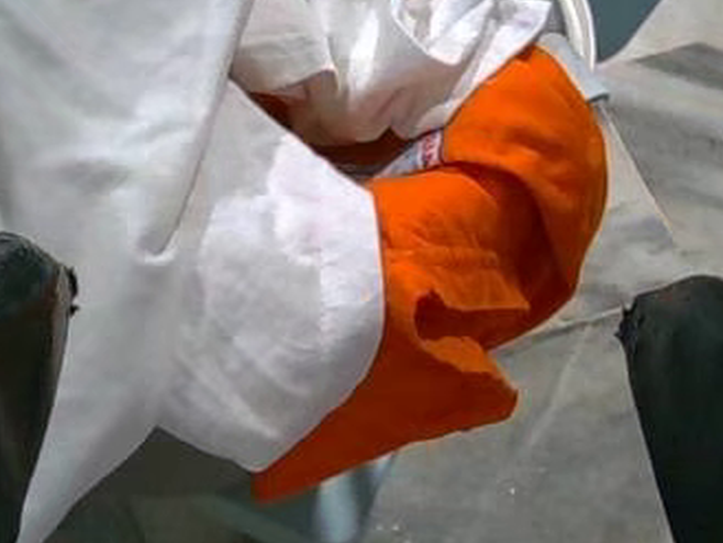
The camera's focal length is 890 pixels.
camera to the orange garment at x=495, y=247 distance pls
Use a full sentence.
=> The photo places the orange garment at x=495, y=247 at a depth of 30.2 cm.
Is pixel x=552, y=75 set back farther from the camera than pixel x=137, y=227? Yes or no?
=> yes
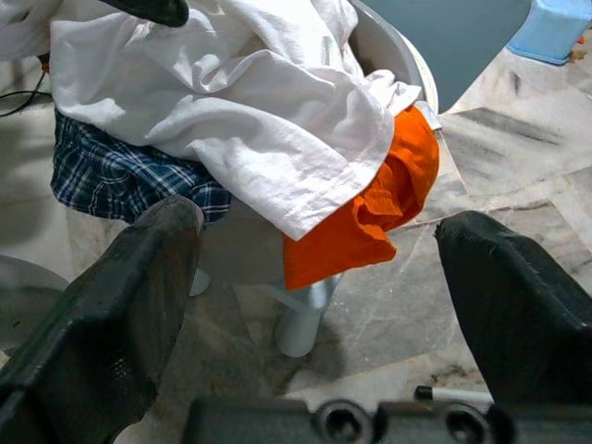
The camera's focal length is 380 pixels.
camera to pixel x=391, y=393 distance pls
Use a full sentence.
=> The photo places pixel x=391, y=393 at a depth of 76.3 cm.
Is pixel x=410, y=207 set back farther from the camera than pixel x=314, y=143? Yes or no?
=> yes
